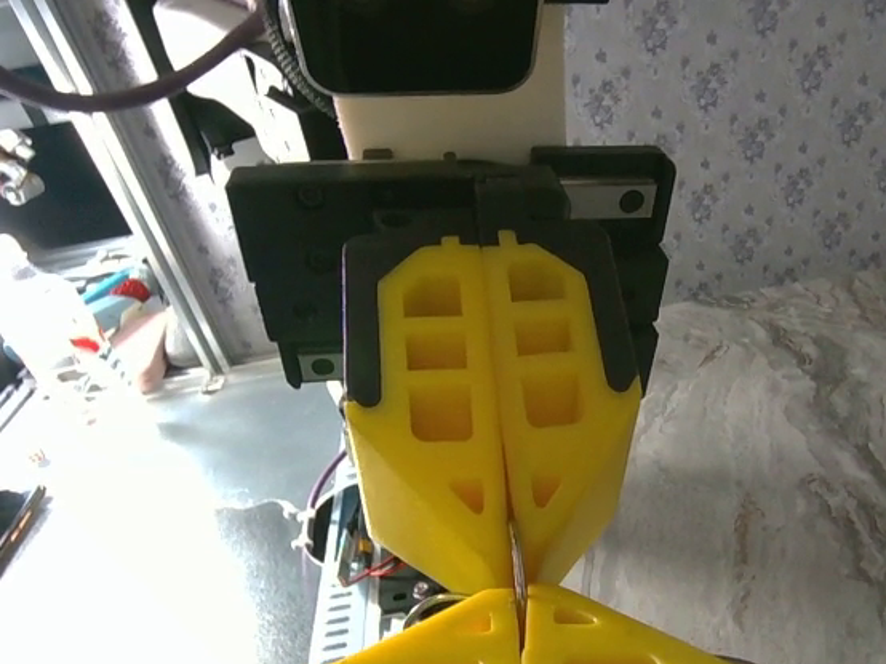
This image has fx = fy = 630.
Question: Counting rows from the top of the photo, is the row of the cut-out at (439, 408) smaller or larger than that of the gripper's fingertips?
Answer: Smaller.

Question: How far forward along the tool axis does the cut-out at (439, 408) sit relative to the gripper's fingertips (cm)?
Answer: 2.5 cm.

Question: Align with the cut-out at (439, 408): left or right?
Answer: Left.

